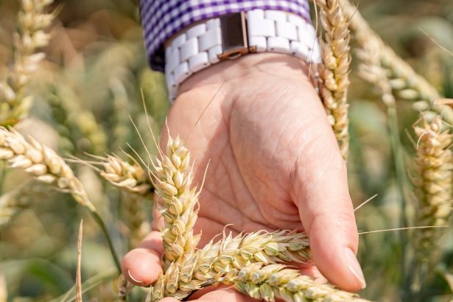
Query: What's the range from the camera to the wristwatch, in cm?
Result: Approximately 41.4 cm.
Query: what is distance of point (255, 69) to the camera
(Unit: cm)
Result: I'd say 40.1 cm.
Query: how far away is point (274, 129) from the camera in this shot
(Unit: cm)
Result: 36.5 cm, roughly.
